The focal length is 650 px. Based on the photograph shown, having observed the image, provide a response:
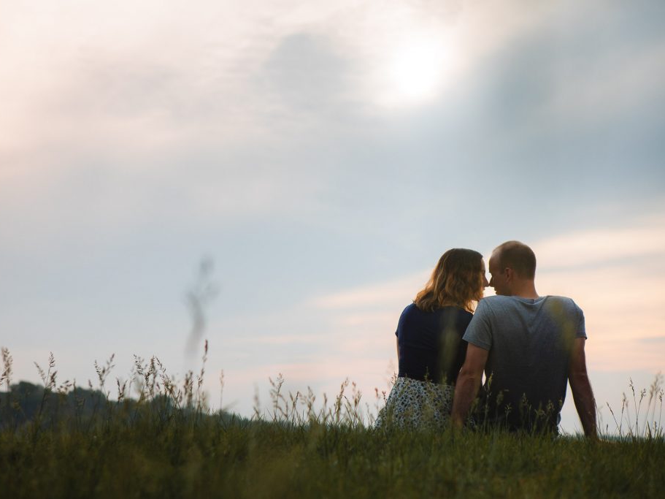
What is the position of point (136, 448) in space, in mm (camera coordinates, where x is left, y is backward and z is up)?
(1130, -3718, -1148)

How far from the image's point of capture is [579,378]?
237 inches

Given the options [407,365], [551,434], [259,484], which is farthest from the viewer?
[407,365]

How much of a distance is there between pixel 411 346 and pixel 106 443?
10.3 feet

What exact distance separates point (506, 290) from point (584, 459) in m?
1.99

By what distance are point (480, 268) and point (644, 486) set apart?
2.68 m

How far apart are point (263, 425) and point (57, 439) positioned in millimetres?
1557

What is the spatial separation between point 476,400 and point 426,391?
48.5 inches

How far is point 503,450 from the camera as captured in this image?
4.42 meters

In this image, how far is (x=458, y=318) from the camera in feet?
20.5

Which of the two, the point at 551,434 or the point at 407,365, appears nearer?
the point at 551,434

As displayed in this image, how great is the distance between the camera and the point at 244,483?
3427mm

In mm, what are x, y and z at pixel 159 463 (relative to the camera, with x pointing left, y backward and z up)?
(936, -3500, -1159)

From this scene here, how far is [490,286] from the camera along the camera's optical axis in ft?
21.3

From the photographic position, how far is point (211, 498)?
3.06 m

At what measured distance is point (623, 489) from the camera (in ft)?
13.9

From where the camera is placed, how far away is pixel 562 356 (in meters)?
5.94

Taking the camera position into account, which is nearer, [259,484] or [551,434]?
[259,484]

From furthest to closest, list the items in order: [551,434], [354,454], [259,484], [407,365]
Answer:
[407,365] > [551,434] > [354,454] > [259,484]

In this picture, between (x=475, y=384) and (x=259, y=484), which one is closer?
(x=259, y=484)

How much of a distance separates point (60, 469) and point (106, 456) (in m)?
0.25

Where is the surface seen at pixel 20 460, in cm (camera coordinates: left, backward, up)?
(183, -378, -124)

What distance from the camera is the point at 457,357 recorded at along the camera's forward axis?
6.19 m
